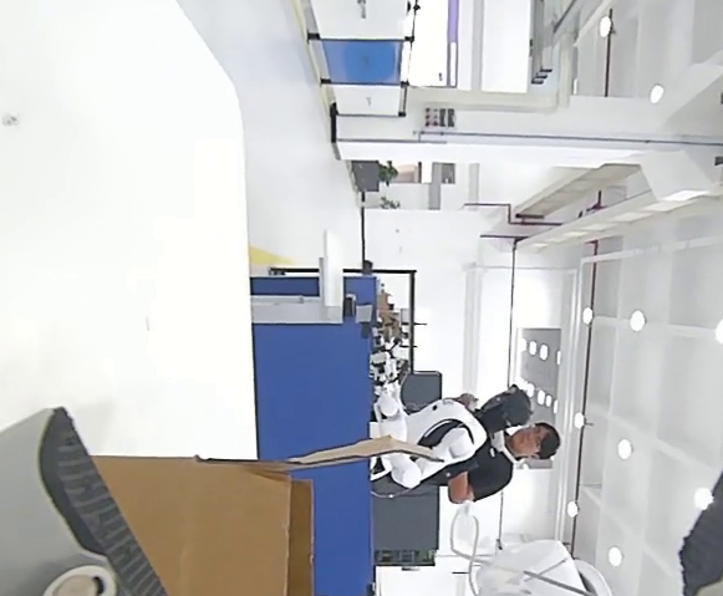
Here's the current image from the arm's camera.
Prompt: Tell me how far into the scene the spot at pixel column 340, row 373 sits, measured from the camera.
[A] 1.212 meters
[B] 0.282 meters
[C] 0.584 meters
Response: A

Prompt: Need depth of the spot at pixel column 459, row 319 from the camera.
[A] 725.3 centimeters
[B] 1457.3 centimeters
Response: A

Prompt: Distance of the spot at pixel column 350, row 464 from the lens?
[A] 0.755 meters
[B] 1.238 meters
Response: B

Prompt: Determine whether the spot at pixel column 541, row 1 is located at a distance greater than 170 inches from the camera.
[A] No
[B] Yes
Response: B

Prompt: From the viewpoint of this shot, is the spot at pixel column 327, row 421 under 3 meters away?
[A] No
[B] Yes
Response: B

